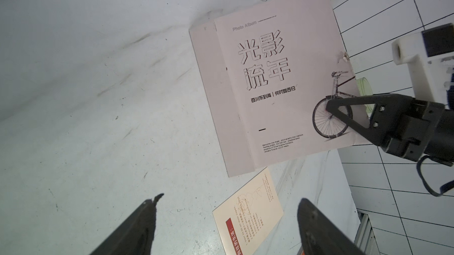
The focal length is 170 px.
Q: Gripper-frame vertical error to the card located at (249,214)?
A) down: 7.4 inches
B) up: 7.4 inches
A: A)
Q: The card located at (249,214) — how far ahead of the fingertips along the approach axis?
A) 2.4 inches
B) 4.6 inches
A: B)
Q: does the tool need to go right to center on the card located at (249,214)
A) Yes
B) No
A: A)
